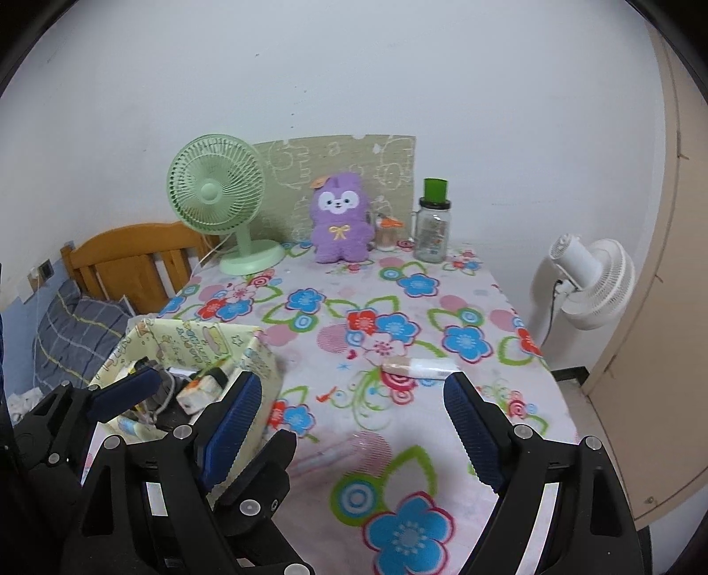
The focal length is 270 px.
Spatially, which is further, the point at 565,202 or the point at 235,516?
the point at 565,202

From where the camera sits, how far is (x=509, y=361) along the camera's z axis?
34.6 cm

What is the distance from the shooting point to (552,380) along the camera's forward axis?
1.001 feet

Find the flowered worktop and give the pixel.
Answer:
(442, 398)

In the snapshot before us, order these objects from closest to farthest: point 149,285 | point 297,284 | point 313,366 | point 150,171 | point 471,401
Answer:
point 471,401 → point 313,366 → point 297,284 → point 150,171 → point 149,285

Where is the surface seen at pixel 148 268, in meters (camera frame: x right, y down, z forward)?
(-0.725, -0.122, 0.767)

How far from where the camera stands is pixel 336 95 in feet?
1.697

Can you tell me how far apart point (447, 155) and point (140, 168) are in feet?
3.017

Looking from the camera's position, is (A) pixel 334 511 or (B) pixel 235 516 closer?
(B) pixel 235 516

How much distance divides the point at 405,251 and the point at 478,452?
2.026ft

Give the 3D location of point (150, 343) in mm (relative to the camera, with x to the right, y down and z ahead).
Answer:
(-282, 56, 302)

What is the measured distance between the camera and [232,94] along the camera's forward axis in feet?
1.646

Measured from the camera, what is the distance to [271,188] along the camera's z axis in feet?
2.165

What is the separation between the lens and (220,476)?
6.8 cm

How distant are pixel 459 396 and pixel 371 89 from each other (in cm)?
68.3

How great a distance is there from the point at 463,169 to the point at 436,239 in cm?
23.3

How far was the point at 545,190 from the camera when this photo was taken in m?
0.599

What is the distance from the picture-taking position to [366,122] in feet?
1.829

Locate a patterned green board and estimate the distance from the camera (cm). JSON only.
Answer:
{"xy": [336, 163], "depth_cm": 62.1}

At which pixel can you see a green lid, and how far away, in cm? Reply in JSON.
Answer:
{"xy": [436, 190], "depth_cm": 51.9}
